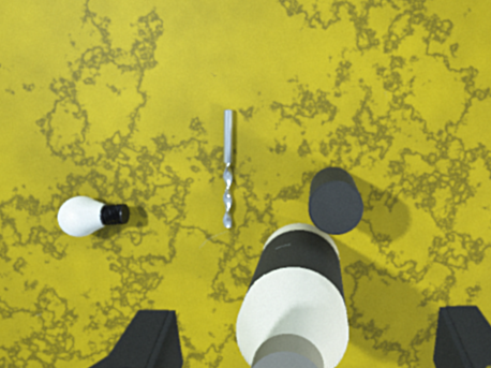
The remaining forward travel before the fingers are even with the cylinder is 10.9cm.
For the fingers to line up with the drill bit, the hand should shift 5.1cm to the left.
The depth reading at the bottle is 18.7cm.
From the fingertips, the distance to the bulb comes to 20.1cm.
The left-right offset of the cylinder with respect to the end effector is 1.6cm to the right.
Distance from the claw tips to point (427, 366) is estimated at 21.5cm.
